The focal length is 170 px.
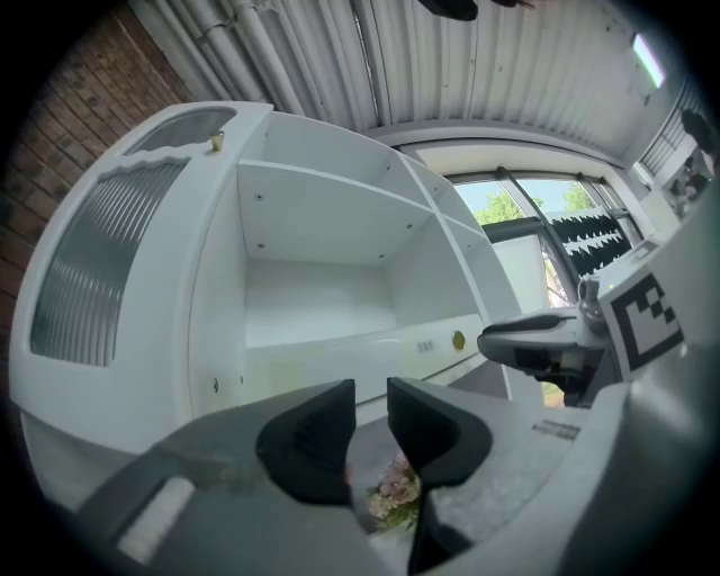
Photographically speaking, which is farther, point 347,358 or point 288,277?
point 288,277

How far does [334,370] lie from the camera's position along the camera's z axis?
0.129 metres

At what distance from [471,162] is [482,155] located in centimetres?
11.3

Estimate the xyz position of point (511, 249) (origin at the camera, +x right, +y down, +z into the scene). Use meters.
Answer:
(1.045, -0.291, 0.953)

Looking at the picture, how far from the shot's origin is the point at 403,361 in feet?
0.491

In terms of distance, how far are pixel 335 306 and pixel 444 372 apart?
288 millimetres

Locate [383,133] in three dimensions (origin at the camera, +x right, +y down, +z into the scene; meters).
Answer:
(0.147, -1.160, 0.977)

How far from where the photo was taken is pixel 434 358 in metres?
0.170

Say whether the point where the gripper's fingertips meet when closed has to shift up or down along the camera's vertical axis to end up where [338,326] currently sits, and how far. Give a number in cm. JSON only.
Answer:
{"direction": "down", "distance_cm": 3.2}

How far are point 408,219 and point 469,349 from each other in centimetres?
27.8

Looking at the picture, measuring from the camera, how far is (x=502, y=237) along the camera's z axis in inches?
37.21

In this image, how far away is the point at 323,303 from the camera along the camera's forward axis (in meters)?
0.394

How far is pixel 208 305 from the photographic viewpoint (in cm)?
12.7

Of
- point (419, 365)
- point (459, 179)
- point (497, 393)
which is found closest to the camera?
point (419, 365)

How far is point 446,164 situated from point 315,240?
58.49 inches

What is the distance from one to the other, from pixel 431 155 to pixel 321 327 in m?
1.485

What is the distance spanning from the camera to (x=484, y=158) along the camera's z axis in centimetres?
107.2

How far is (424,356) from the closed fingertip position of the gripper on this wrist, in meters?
0.081

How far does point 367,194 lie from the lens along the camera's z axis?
0.265m

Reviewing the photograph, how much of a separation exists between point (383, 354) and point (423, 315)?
26.8 cm

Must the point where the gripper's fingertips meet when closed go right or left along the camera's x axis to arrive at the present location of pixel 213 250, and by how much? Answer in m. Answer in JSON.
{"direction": "left", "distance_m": 0.159}

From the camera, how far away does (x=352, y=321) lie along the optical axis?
41.1 cm

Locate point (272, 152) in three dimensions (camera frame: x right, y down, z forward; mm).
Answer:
(-254, -390, 365)

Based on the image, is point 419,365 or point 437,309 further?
point 437,309

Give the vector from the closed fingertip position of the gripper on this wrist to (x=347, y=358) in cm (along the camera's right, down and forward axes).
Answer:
(-2.1, 0.3, 2.4)

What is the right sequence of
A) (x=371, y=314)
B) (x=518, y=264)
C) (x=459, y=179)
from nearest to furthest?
1. (x=371, y=314)
2. (x=518, y=264)
3. (x=459, y=179)

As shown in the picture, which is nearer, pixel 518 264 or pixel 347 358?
pixel 347 358
